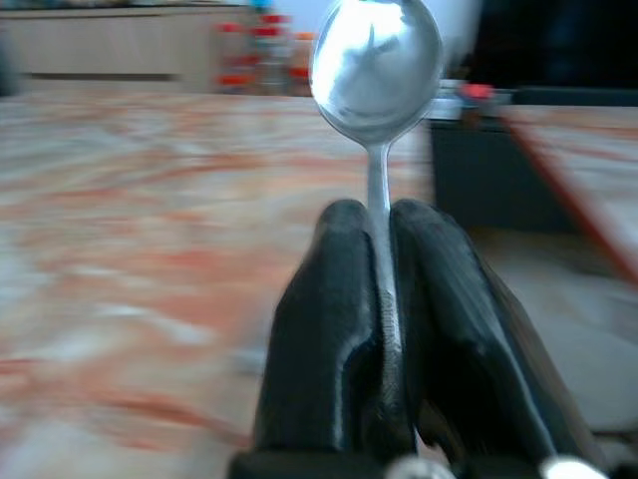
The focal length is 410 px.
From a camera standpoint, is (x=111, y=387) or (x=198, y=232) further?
(x=198, y=232)

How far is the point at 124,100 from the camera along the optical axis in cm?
90.8

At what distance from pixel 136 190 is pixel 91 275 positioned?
17.2 cm

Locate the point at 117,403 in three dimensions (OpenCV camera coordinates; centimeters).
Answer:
(-9.0, 7.6, 17.9)

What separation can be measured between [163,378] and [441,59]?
0.182 m

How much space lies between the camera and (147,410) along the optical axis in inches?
6.94

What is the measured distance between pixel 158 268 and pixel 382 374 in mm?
256

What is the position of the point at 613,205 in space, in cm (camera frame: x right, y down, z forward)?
(29.4, -3.1, 38.8)

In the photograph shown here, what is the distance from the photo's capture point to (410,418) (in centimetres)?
6.4

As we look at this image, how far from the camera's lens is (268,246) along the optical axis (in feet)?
1.022

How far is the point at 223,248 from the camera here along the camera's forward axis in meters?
0.311

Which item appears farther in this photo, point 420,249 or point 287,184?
point 287,184

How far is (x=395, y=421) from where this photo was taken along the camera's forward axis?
0.064 metres

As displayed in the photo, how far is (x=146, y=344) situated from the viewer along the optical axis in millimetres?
215

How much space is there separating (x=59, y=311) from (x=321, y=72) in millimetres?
218

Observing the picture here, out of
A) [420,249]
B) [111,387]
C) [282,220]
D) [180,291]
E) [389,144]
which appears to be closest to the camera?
[420,249]

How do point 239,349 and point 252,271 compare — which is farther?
point 252,271

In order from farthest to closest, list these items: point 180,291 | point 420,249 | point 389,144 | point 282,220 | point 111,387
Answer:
point 282,220
point 180,291
point 111,387
point 389,144
point 420,249

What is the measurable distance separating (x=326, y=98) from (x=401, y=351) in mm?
88

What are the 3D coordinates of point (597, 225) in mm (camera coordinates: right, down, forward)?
(279, -12, 389)

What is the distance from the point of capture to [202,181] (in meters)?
0.444

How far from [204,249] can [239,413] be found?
16.2cm

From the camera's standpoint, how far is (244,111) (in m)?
0.774
